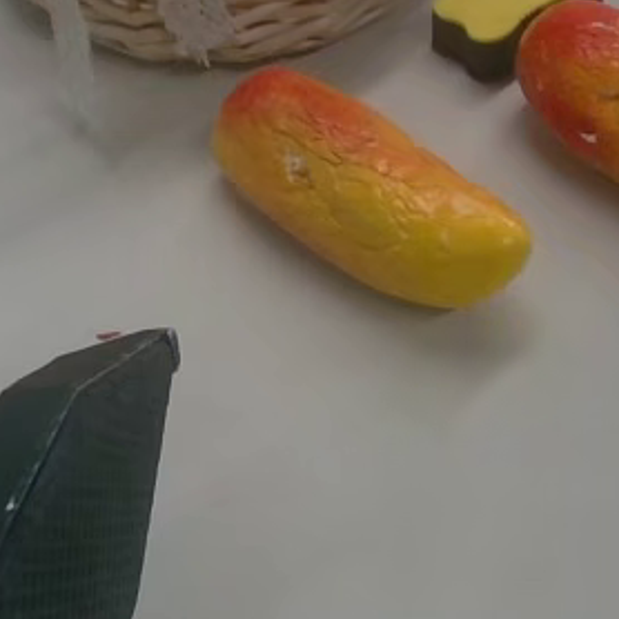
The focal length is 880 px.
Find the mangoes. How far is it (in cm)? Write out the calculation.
Location: (366, 188)
Edge pixels: (321, 257), (409, 136)
Size in the image = √((409 - 321)² + (257 - 136)²) = 150 px
True size ≈ 4.2 cm
Distance = focal length · true size / size in the image = 880 · 4.2 / 150 = 24.6 cm
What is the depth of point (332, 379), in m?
0.256
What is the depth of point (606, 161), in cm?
26.7
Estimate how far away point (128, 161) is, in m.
0.308
